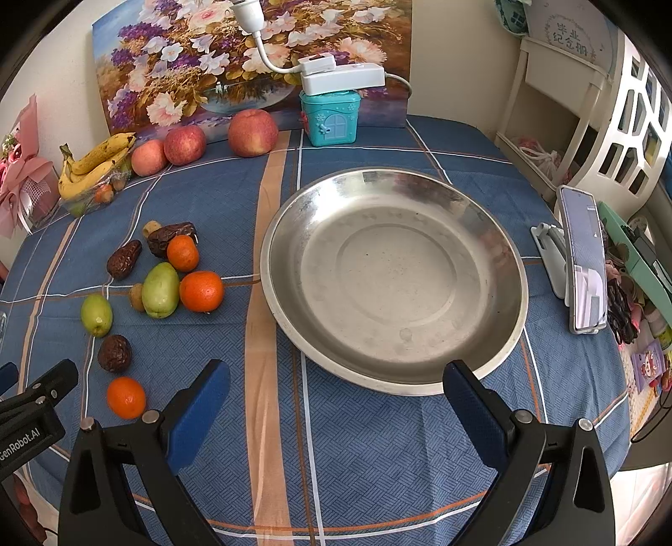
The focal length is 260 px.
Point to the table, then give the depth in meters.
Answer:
(378, 454), 0.143 meters

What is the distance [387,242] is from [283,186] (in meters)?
0.133

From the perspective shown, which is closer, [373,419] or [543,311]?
[373,419]

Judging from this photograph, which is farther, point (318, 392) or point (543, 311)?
point (543, 311)

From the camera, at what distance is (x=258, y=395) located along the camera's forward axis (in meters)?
0.165

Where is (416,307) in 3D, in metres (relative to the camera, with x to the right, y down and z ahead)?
(0.066, 0.015, 0.202)

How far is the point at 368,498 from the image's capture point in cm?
12.6

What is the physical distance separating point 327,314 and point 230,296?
8.5 centimetres

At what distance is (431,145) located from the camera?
348 millimetres

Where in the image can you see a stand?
(584, 261)

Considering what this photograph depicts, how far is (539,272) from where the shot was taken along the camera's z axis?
0.722ft

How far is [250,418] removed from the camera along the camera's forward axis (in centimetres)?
15.6

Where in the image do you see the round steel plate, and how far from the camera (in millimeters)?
[515,269], 187 millimeters

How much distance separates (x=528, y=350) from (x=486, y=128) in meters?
0.519

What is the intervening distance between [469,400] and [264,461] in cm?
13.8

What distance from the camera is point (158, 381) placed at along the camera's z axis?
0.165m

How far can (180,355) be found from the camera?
178mm

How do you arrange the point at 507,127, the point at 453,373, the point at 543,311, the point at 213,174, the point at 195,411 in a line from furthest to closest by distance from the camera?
the point at 507,127 → the point at 213,174 → the point at 543,311 → the point at 453,373 → the point at 195,411

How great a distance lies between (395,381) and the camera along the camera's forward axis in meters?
0.144

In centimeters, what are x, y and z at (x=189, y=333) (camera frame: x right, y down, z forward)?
(-12.2, 3.8, 18.8)
